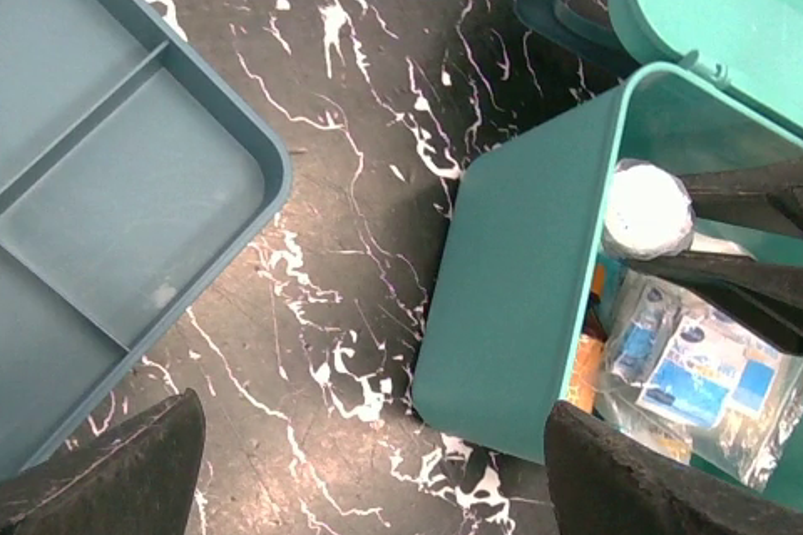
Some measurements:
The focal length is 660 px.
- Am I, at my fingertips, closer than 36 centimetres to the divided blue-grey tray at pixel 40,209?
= Yes.
